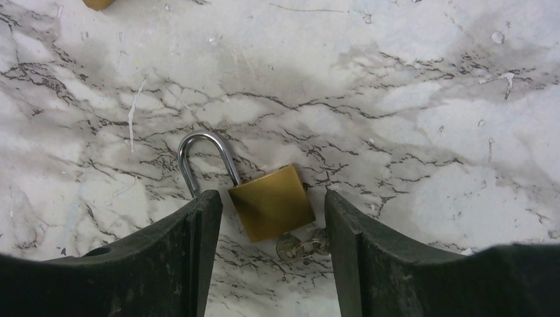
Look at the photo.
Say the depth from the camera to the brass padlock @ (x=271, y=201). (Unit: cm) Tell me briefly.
It's 14 centimetres away.

